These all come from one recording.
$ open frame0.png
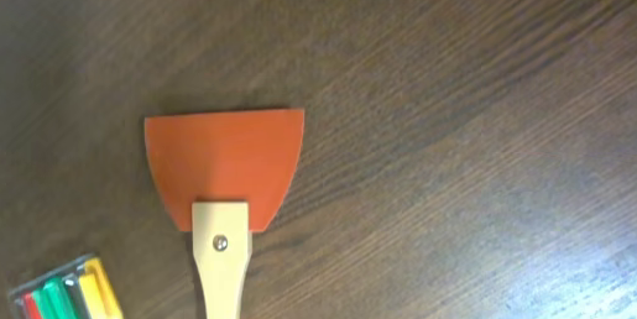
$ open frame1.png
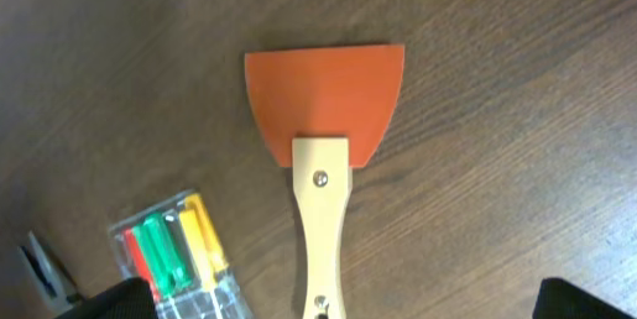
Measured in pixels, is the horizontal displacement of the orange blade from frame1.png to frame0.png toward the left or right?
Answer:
Left.
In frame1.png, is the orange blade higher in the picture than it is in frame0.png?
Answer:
Yes.
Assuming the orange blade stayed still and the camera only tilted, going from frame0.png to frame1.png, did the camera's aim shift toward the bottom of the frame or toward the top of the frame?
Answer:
Toward the bottom of the frame.
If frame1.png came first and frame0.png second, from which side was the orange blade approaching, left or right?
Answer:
Right.
